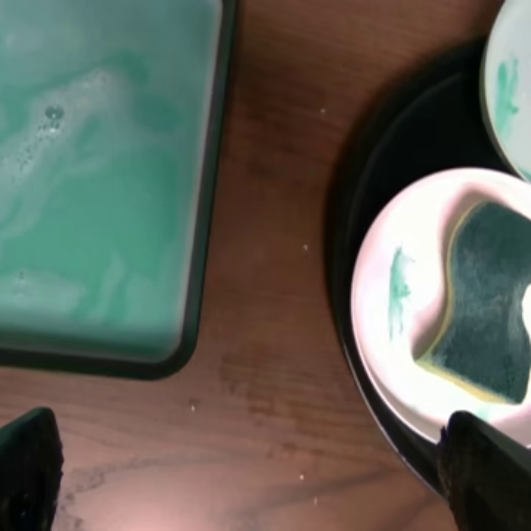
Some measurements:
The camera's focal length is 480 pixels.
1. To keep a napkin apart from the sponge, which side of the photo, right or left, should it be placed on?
left
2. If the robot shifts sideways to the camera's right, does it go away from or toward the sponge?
toward
